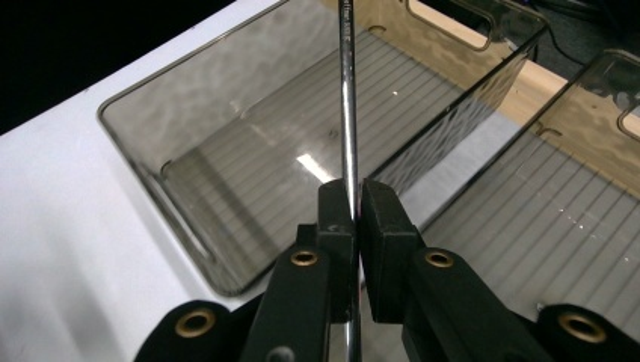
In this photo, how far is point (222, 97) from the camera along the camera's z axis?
265 millimetres

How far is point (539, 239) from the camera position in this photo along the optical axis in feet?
0.72

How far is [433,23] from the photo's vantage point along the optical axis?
286 mm

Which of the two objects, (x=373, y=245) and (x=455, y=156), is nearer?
(x=373, y=245)

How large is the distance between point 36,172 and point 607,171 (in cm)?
45.5

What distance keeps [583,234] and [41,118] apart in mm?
460

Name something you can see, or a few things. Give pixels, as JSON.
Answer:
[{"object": "rod", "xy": [347, 113]}]

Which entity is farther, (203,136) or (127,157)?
(203,136)

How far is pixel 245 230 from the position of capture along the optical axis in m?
0.24

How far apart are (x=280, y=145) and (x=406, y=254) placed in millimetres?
210

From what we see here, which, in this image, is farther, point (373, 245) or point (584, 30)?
point (584, 30)

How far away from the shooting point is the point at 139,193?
26.4 cm

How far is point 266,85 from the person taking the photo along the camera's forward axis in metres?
0.29

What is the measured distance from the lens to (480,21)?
0.26m

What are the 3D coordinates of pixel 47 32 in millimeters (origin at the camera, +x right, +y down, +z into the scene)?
(-277, -152, 332)

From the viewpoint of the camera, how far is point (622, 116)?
21.7 centimetres

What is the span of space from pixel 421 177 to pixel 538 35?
0.12 metres

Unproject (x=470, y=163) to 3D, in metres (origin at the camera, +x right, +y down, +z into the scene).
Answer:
(0.116, -0.013, 0.251)
